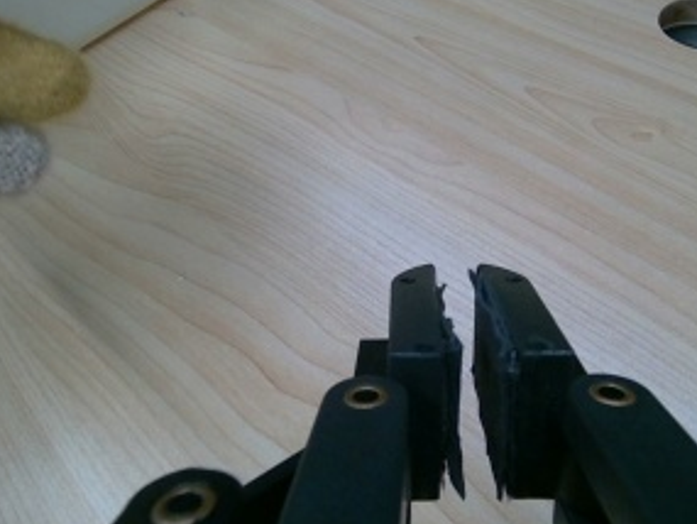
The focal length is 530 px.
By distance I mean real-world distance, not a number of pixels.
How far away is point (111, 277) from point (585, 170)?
0.21 meters

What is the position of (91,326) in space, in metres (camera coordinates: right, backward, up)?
(-0.102, -0.226, -0.026)

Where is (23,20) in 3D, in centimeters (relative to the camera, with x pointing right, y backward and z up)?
(-17.6, -31.3, 13.1)

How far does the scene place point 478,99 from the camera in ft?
0.86

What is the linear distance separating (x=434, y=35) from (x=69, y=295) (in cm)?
22.6

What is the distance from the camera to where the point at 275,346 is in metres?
0.20

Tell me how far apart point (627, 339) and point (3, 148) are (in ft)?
0.66

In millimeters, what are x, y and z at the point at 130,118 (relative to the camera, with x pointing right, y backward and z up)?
(-115, -299, 76)

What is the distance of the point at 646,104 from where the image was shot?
24.3cm

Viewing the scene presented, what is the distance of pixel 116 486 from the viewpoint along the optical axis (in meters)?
0.19

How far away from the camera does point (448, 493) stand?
0.536 feet

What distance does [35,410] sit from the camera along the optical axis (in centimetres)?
20.9

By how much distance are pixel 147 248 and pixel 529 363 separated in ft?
0.68

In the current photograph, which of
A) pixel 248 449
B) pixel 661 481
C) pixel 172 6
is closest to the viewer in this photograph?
pixel 661 481

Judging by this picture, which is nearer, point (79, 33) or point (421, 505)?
point (421, 505)

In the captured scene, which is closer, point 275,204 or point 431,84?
point 275,204

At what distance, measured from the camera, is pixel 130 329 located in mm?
221

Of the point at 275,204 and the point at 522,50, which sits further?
the point at 522,50

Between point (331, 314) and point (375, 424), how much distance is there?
5.64 inches

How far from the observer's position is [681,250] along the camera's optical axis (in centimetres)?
19.7

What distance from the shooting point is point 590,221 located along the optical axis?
8.32 inches

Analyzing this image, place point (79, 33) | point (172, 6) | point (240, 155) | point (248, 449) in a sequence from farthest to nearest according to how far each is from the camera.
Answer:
1. point (172, 6)
2. point (79, 33)
3. point (240, 155)
4. point (248, 449)

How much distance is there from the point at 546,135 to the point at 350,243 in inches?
4.19
